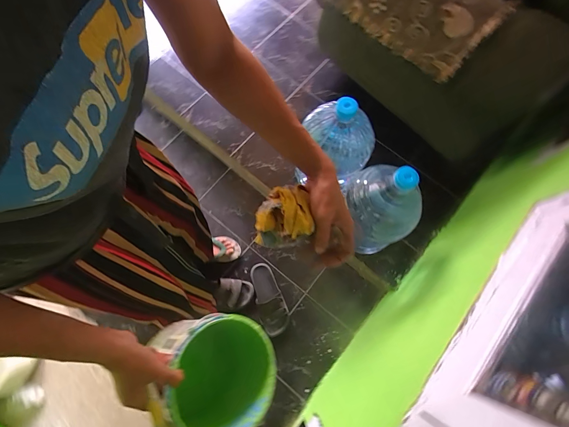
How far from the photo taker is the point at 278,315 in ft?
3.641

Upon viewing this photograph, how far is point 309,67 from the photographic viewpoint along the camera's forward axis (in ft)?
4.457

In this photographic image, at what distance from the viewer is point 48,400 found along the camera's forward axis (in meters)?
1.024

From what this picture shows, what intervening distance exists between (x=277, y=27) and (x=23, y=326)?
1491 mm

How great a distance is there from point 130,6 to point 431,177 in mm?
1131

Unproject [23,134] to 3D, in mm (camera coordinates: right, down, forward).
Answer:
(-144, -44, 167)

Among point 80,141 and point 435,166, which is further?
point 435,166

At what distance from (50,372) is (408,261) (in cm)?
131.7

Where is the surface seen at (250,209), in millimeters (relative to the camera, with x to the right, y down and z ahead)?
(-139, -18, 1248)

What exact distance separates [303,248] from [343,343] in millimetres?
372

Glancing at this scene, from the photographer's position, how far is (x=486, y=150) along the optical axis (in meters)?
1.171

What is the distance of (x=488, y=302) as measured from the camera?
58.3 centimetres

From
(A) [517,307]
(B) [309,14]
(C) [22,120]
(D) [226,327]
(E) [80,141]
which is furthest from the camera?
(B) [309,14]

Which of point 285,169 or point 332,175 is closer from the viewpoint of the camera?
point 332,175

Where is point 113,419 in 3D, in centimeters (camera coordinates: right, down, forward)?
(-57.5, 69.4, 102.0)

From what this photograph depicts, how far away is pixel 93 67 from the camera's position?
20.6cm

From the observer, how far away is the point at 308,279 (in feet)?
3.836

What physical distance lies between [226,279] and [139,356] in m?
0.731

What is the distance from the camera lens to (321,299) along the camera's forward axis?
3.767 feet

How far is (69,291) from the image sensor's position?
46.9cm

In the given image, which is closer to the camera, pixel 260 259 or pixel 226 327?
pixel 226 327

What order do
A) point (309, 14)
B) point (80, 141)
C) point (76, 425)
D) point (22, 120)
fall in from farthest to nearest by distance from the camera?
1. point (309, 14)
2. point (76, 425)
3. point (80, 141)
4. point (22, 120)

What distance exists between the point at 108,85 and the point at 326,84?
124.2cm
